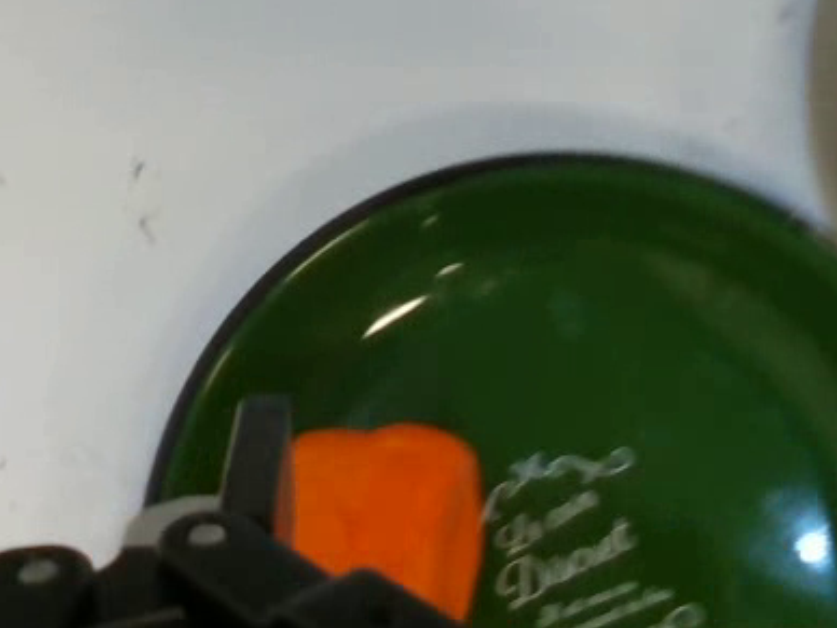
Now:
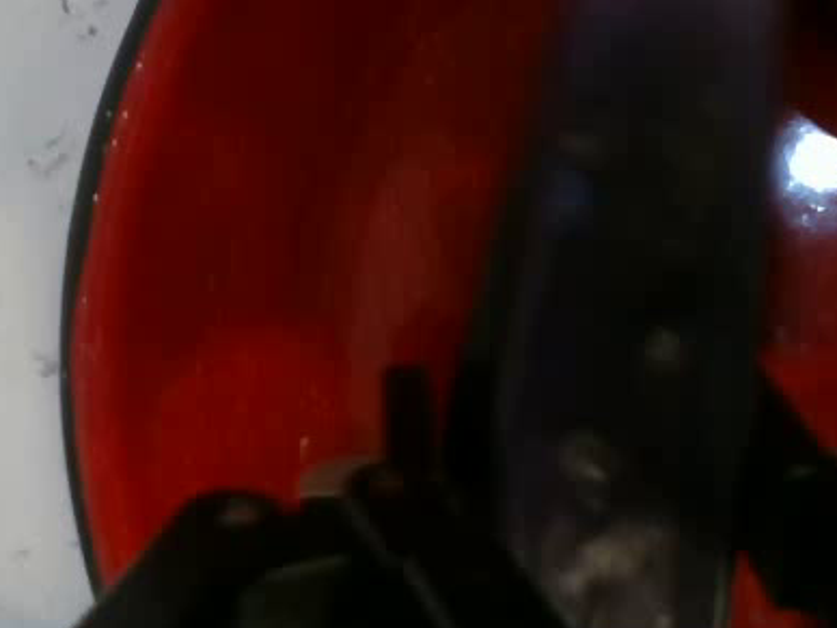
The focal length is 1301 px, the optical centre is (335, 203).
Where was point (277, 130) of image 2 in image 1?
out of view
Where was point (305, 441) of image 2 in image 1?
out of view
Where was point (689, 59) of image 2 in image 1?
out of view
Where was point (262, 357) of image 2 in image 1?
out of view
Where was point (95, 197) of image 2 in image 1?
out of view
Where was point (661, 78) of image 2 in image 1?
out of view
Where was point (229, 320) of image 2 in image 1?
out of view
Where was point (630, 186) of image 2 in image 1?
out of view
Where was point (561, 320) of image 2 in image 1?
out of view
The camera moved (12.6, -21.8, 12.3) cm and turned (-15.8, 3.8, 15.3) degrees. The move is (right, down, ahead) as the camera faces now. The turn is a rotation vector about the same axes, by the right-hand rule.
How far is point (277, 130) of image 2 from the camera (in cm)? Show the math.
In image 1: out of view, so can't triangulate
Depth ≈ 20.9 cm
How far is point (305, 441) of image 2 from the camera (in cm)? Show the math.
In image 1: out of view, so can't triangulate
Depth ≈ 22.2 cm
